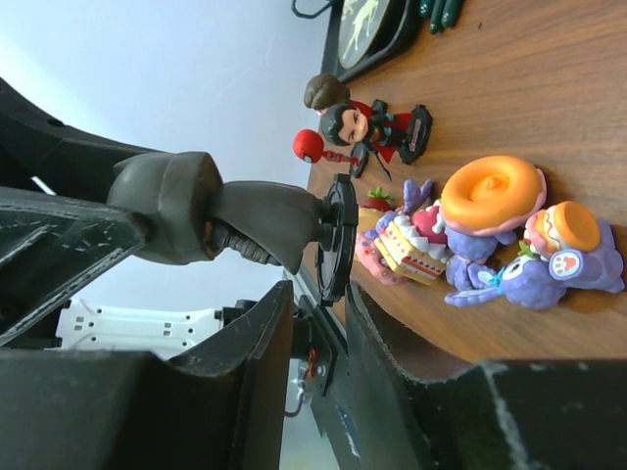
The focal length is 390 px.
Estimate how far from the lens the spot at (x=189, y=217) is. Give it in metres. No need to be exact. About 0.14 m.
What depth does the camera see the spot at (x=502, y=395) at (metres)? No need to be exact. Roughly 0.03 m from the viewpoint.
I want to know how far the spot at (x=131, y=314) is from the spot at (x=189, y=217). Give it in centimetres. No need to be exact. Roughly 42 cm in a straight line.
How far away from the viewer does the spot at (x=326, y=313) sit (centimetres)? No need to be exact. I'd estimate 57 cm.
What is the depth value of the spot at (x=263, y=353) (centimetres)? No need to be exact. The spot at (x=263, y=353) sits about 8 cm away.
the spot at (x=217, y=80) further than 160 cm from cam No
